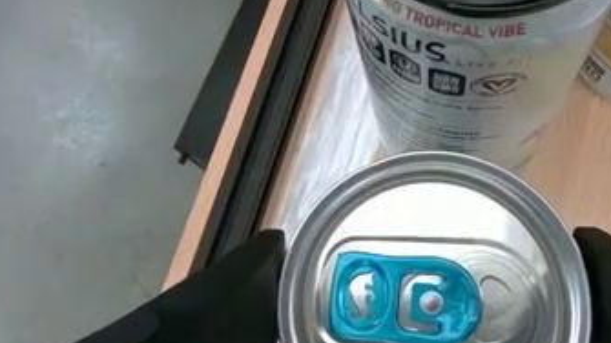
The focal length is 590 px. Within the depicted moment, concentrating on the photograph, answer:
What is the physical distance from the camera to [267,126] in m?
0.291

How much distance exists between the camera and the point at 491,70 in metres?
0.105

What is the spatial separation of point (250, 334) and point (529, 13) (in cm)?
6.5

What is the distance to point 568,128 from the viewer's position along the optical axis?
0.762 feet

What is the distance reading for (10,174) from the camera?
4.278ft

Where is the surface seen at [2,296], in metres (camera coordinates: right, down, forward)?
(-0.591, 0.245, 1.229)

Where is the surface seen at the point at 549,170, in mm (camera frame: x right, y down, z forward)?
(99, 0, 230)

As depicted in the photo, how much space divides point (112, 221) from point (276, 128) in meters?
1.024

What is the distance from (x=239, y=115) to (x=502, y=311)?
217 millimetres

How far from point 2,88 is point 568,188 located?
1.391m

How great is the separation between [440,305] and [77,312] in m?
1.214

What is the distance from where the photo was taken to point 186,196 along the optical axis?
4.025 ft

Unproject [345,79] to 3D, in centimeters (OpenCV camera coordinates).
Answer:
(2.0, -4.6, 29.1)

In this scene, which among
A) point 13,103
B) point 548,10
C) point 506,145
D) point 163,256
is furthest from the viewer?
point 13,103

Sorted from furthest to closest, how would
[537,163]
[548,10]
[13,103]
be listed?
[13,103] → [537,163] → [548,10]

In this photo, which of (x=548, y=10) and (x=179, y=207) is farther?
(x=179, y=207)

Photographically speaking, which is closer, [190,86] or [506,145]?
[506,145]

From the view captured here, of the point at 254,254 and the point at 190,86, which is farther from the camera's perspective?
the point at 190,86

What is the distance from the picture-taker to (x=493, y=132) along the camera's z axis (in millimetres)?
135

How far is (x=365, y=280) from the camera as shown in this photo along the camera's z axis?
0.101 metres

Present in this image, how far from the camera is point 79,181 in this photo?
1271 millimetres

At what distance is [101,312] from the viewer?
1186mm

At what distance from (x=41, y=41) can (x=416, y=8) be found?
1452 mm
